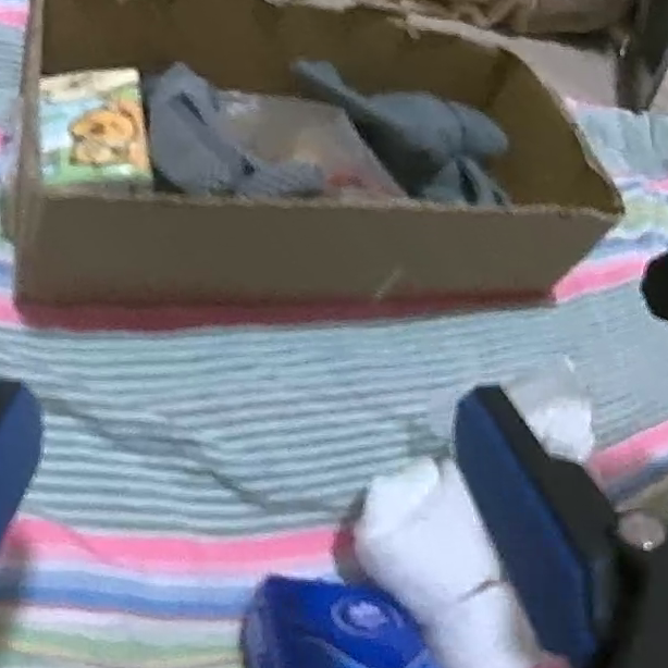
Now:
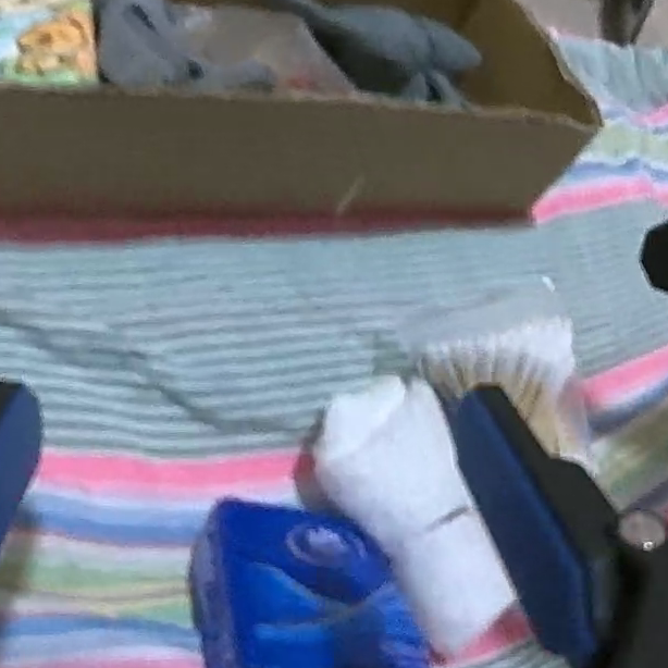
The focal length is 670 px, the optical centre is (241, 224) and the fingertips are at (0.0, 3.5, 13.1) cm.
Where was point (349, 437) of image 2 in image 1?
[387, 517]
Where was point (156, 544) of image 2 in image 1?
[207, 617]
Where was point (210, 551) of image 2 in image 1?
[260, 624]
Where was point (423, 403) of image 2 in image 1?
[456, 485]
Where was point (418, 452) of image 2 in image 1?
[451, 530]
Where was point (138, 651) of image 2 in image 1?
out of view
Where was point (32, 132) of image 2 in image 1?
[97, 236]
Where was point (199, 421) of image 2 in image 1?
[247, 503]
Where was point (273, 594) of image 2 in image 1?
[325, 666]
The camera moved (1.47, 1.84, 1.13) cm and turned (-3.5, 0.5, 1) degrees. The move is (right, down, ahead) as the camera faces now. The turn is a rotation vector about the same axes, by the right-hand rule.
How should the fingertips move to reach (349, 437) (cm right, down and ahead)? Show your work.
Match in image 1: (387, 517)
Lens distortion: too large to triangulate
Depth ≈ 19.7 cm
Right of the camera ≈ 3.3 cm
Down from the camera ≈ 6.6 cm
Offset = (right, down, depth) − fingertips = (3.3, 6.6, 19.7) − (0.0, 3.5, 13.1) = (3.3, 3.1, 6.6) cm
Is that point where the fingertips would close? no
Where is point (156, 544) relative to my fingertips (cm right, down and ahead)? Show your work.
Match in image 1: (207, 617)
Lens distortion: too large to triangulate
Depth ≈ 17.8 cm
Right of the camera ≈ -2.5 cm
Down from the camera ≈ 9.3 cm
Offset = (right, down, depth) − fingertips = (-2.5, 9.3, 17.8) − (0.0, 3.5, 13.1) = (-2.5, 5.8, 4.7) cm
Is that point where the fingertips would close? no
